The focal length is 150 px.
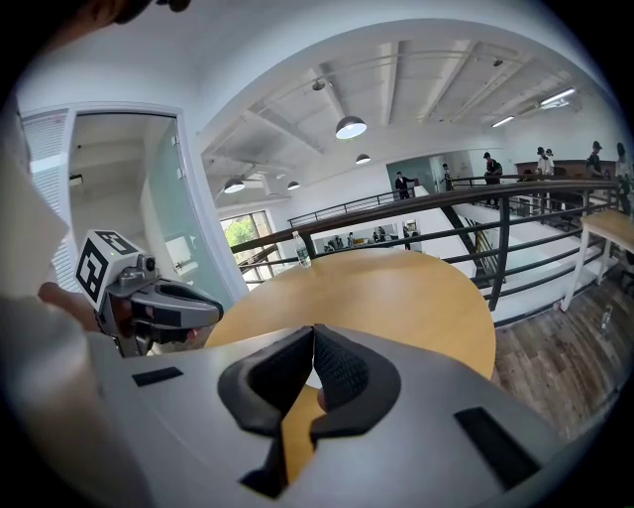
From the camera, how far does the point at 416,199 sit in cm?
73.1

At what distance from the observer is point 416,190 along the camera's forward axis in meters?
4.811

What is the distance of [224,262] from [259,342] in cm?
133.3

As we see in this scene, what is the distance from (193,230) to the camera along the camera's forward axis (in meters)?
1.081

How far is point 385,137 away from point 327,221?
6124 millimetres

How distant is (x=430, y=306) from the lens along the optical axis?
0.342m

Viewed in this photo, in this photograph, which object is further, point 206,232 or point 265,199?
point 265,199

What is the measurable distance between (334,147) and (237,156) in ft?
12.130

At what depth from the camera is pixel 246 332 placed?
1.529ft

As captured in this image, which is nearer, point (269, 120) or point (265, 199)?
point (269, 120)

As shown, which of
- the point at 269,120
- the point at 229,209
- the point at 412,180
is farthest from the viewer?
the point at 412,180

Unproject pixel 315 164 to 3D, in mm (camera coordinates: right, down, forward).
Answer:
(-54, -3649, 5801)

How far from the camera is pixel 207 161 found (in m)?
3.244

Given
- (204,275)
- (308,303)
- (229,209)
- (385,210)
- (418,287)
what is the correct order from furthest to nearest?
1. (229,209)
2. (204,275)
3. (385,210)
4. (308,303)
5. (418,287)

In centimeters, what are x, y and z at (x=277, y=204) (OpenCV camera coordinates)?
(-179.0, -210.7, 660.1)

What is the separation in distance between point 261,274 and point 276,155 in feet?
14.861

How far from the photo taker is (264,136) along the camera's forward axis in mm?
3483

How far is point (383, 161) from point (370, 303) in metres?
6.411

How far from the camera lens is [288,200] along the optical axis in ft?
22.244

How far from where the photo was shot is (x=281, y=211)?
22.208ft

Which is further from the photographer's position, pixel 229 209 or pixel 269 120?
pixel 229 209

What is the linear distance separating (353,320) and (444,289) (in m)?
0.302

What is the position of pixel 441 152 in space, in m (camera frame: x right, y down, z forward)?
(4.890, -3.864, 4.215)
